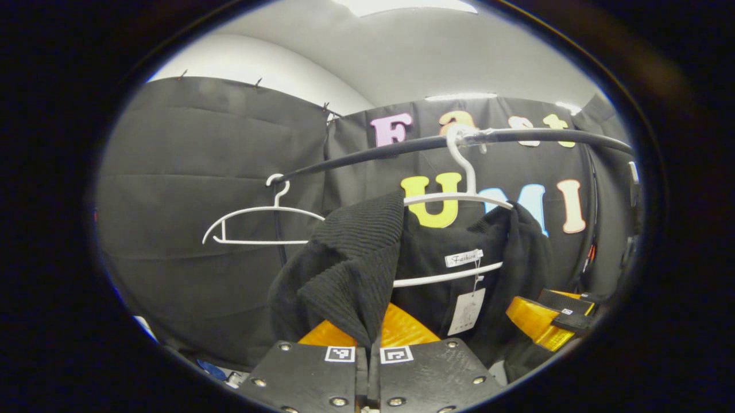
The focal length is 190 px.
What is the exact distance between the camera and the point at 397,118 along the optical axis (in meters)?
1.078

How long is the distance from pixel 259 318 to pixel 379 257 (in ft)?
3.702

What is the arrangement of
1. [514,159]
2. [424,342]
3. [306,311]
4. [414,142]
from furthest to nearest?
[514,159], [414,142], [306,311], [424,342]

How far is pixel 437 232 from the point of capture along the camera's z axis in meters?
0.239

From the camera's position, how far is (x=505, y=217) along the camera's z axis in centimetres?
21.3

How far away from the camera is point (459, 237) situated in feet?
0.775

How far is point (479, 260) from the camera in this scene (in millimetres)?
217

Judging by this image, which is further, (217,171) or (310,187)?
(310,187)

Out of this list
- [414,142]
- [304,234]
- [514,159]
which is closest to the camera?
[414,142]

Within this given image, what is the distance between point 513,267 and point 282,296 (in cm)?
28.5

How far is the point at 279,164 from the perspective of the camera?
100.1 cm

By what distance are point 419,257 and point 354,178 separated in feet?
3.342

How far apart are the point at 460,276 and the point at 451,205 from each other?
2.331 ft

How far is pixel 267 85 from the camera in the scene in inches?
39.99

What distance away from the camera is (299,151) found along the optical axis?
1130mm

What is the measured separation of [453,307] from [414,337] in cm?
18.6

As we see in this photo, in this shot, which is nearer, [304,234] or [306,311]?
[306,311]

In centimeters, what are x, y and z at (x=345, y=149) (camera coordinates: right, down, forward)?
(-14.6, -48.3, 125.0)

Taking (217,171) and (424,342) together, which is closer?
(424,342)

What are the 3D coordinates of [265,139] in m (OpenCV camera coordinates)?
(-0.621, -0.484, 0.927)

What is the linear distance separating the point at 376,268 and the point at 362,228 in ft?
0.122

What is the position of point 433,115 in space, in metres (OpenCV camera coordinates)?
(0.426, -0.676, 0.961)

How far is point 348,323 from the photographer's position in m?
0.080
